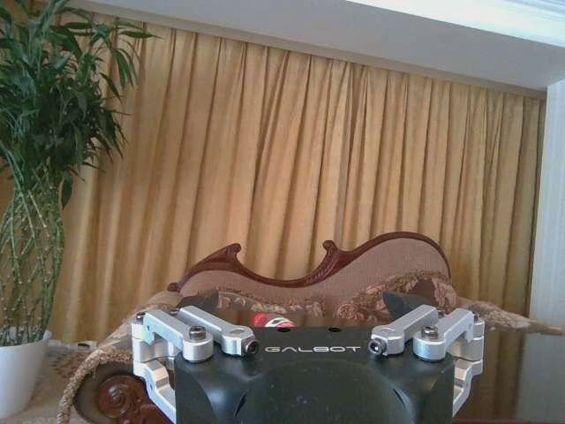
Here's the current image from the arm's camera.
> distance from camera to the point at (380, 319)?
1799 millimeters
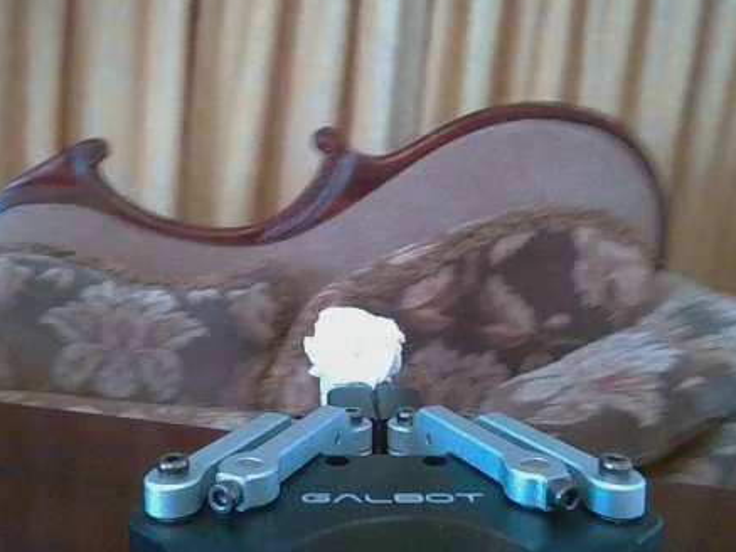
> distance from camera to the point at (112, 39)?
1978 millimeters
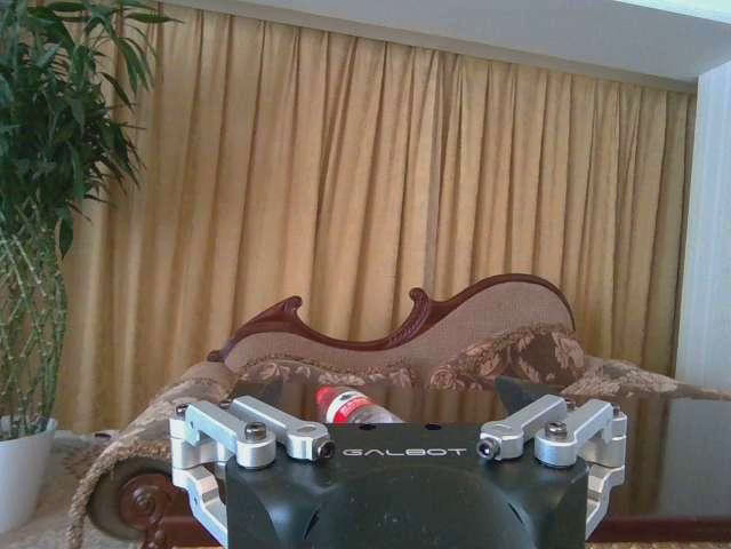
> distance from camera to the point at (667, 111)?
2898 millimeters
